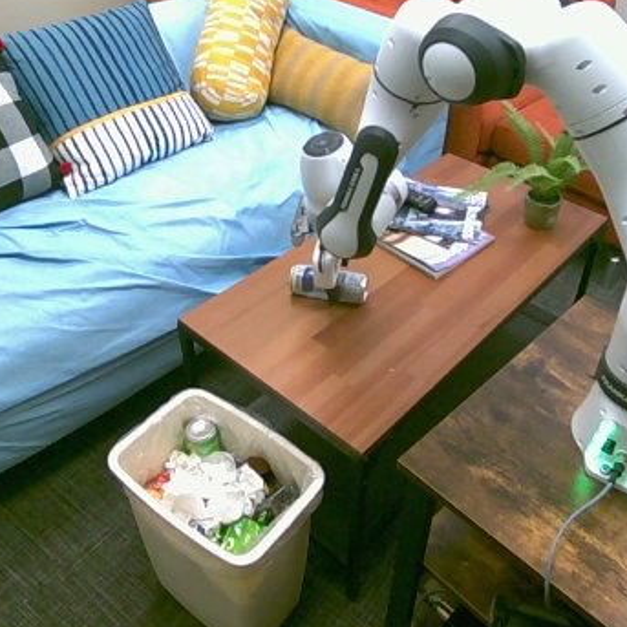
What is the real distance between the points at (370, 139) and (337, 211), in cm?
14.2
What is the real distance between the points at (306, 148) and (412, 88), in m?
0.27
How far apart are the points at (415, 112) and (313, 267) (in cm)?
37.8
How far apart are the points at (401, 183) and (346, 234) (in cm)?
13.7
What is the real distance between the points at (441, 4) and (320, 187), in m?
0.38
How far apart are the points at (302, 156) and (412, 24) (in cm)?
32.7
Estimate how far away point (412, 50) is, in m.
0.90
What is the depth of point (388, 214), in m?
1.12
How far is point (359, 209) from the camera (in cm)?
105.5
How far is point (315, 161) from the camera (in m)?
1.14
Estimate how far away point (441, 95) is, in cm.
94.1
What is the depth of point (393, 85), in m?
0.95
